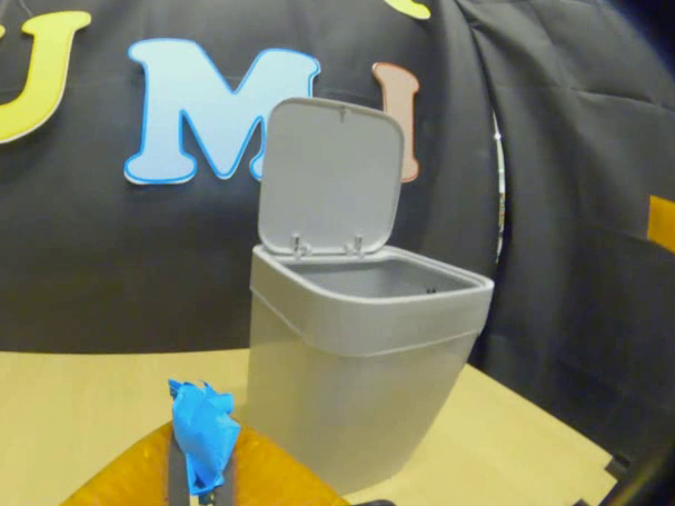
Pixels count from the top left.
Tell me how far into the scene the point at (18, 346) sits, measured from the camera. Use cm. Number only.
50.2

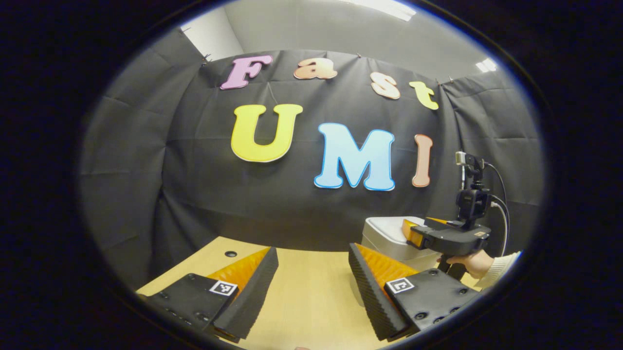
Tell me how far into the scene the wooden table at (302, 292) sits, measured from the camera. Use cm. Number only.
42.1

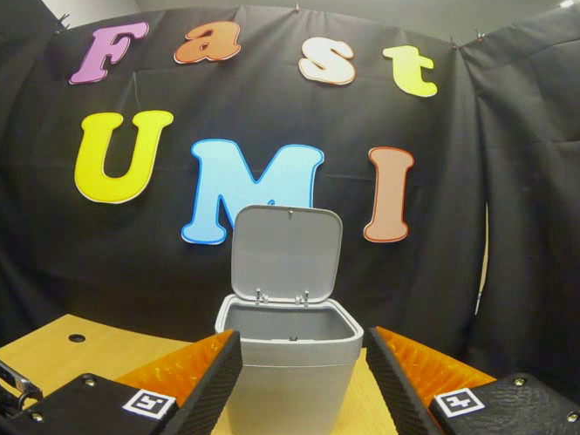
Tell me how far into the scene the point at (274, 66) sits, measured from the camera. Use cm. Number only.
72.0

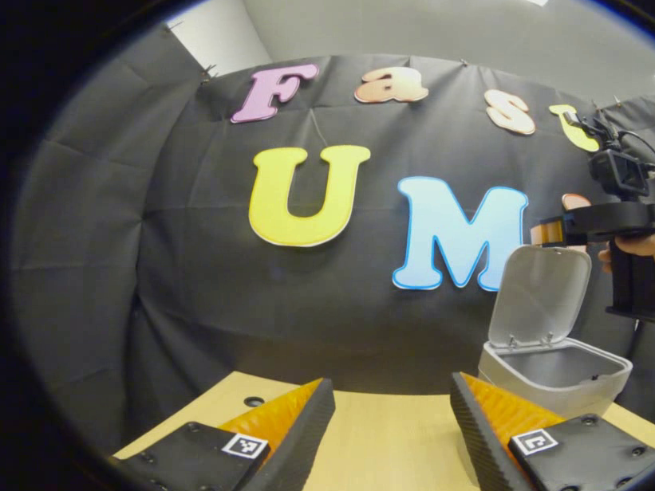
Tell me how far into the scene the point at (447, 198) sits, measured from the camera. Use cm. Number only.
66.7

